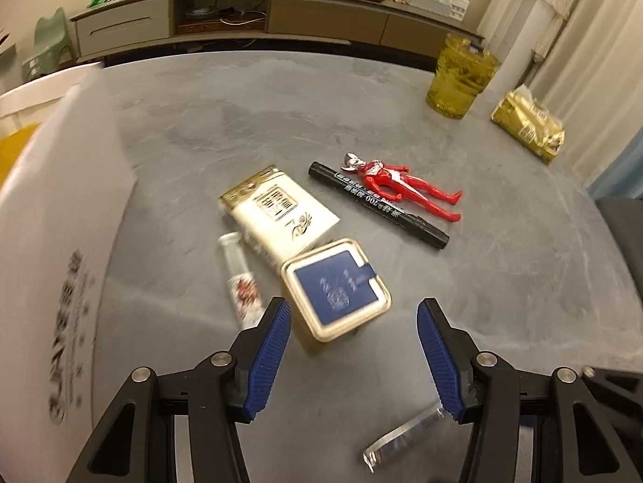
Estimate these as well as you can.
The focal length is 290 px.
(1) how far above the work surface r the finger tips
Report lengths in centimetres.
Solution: 6.2
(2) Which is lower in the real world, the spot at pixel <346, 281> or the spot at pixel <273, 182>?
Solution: spot at pixel <273, 182>
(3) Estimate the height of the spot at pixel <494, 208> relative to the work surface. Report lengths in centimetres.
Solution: 0.0
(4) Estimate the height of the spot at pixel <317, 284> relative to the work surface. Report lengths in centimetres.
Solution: 5.0
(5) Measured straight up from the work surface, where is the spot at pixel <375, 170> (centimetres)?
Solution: 1.6
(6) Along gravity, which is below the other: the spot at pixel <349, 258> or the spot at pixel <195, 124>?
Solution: spot at pixel <195, 124>
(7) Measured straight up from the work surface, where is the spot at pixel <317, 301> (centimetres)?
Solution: 4.9
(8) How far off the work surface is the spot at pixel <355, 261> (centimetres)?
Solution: 5.0
